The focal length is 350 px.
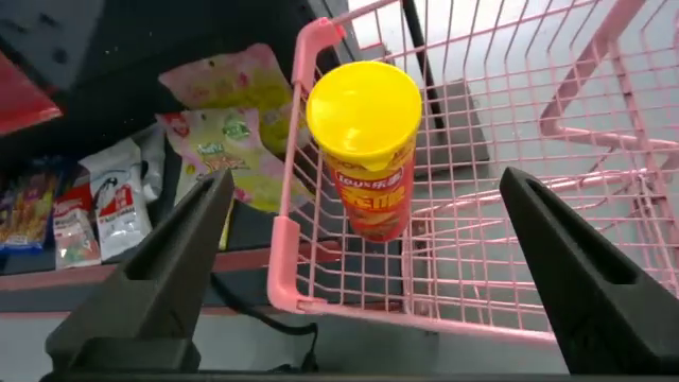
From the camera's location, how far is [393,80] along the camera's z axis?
0.699ft

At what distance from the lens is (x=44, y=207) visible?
30.79 inches

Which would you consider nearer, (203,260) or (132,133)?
(203,260)

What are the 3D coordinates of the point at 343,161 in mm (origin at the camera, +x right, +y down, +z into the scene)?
(3, -18, 209)

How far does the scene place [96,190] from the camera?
2.314 ft

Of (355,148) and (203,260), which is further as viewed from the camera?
(355,148)

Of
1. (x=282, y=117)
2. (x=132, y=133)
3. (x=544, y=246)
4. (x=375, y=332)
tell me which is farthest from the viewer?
(x=375, y=332)

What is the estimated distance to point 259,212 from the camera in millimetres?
589

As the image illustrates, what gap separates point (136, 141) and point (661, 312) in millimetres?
827

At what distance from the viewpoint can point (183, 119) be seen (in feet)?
1.503

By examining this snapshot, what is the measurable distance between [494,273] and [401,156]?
30.62 inches

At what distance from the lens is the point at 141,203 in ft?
2.194

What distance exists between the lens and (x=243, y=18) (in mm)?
458

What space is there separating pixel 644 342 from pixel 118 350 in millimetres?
94

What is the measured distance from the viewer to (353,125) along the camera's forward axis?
20.4 cm

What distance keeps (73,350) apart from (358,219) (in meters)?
0.272

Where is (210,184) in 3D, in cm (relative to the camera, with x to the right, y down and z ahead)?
(-4.0, -0.2, 10.8)
